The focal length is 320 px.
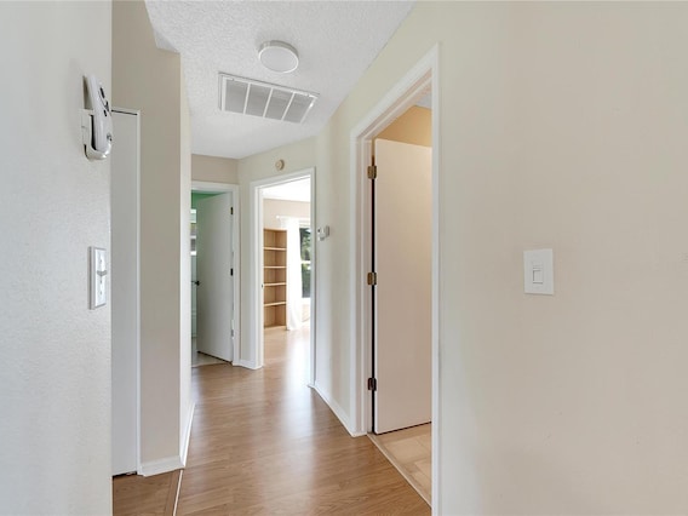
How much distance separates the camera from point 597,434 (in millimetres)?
773

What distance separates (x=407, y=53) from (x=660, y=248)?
136 centimetres

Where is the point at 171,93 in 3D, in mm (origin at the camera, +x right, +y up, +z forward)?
(-996, 946, 1843)

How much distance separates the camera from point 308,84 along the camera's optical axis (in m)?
2.14

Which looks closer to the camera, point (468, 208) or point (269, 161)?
point (468, 208)

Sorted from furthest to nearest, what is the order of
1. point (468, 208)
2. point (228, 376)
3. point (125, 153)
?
point (228, 376) > point (125, 153) > point (468, 208)

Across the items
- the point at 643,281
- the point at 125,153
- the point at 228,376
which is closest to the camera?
the point at 643,281

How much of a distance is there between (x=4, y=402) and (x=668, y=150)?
44.5 inches

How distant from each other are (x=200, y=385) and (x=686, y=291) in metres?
3.37

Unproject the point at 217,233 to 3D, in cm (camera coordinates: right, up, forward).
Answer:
(-152, 30, 384)

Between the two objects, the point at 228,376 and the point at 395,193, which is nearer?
the point at 395,193

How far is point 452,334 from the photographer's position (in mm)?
1262

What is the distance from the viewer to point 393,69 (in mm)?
1700

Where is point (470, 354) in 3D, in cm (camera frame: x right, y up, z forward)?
(45, -35, 117)

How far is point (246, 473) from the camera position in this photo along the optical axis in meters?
1.80

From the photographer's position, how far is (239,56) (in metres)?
1.83

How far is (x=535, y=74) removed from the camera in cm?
92

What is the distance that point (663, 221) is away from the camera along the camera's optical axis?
654 mm

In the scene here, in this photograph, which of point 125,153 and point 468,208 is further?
point 125,153

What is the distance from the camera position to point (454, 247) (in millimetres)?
1245

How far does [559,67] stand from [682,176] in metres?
0.42

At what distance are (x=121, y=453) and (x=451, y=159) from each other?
224 cm

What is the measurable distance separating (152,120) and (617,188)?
2.09 meters
